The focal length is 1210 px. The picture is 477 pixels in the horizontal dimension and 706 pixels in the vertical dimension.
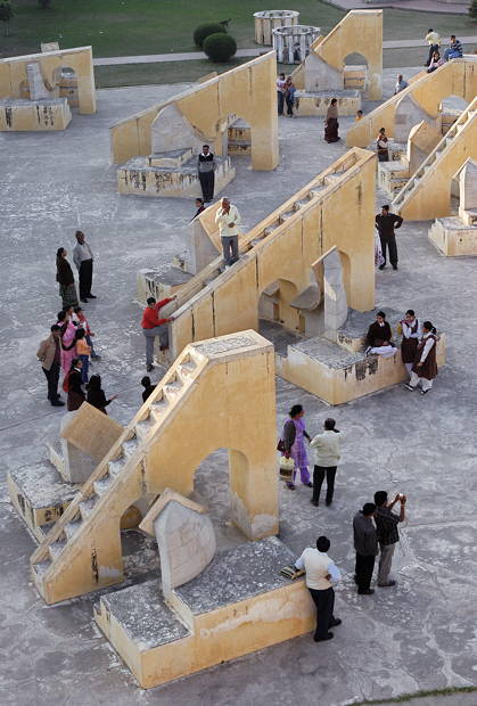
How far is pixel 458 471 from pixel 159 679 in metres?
5.34

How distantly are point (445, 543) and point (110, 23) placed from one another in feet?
120

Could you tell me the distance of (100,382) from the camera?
55.1 ft

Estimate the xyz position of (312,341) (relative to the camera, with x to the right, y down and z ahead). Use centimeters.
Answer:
(112, -18, 1830)

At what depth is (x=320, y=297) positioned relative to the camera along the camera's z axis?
18766 mm

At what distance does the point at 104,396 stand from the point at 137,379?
99.7 inches

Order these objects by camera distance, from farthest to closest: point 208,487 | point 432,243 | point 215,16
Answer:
point 215,16 > point 432,243 > point 208,487

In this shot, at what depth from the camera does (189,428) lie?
13422mm

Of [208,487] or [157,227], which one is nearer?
[208,487]

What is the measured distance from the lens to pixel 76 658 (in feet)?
41.2

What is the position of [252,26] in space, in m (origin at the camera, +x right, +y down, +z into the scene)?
(0.51, -12.27, 45.53)

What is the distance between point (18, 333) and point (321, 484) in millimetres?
7455

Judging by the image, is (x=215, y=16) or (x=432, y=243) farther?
(x=215, y=16)

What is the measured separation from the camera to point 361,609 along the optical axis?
43.1 ft

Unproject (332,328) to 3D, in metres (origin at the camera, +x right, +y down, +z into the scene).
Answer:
(1.41, -0.37, 18.12)

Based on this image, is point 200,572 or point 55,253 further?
point 55,253

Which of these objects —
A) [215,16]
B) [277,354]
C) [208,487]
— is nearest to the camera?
[208,487]

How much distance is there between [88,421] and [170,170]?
13323 millimetres

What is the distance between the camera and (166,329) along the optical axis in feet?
60.1

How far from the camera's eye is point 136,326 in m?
20.4

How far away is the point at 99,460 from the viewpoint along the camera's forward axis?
14.7m

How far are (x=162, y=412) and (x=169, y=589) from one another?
2061 mm

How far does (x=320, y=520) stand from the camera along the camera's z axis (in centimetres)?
1471
